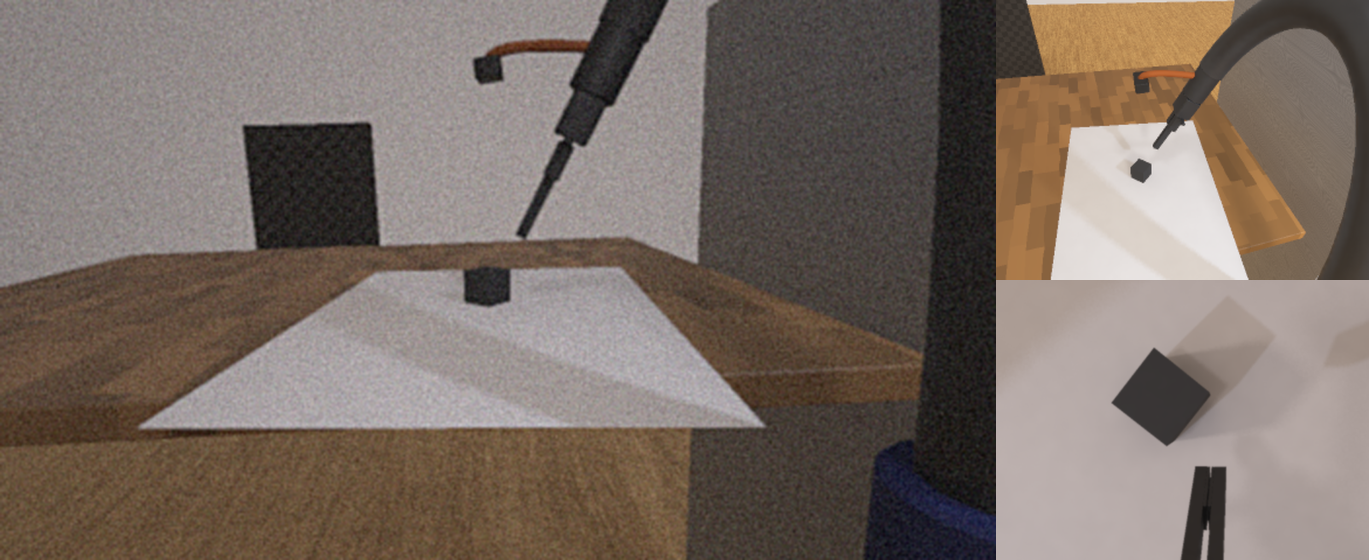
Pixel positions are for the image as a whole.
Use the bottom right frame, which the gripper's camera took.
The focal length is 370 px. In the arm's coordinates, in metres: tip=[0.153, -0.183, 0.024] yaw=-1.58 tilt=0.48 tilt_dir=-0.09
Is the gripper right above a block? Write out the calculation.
Block: at (1161, 397)
Where the gripper would land: (1212, 459)
Error right in the picture ≈ -0.029 m
Error up in the picture ≈ 0.040 m
Picture right, in the arm's axes = (cos(yaw), sin(yaw)) = (cos(-1.58), sin(-1.58)) = (-0.009, -1.000)
Picture up, in the arm's axes = (-sin(yaw), cos(yaw)) = (1.000, -0.009)
Move = error right × picture right + error up × picture up = -0.029 × (-0.009, -1.000) + 0.040 × (1.000, -0.009) = (0.040, 0.029) m
New position = tip + move = (0.153, -0.183) + (0.040, 0.029) = (0.193, -0.154) m
Length of the move = √(0.040² + 0.029²) = 0.049 m
Lined up (within 0.02 m)? 0.049 ≥ 0.02, so no
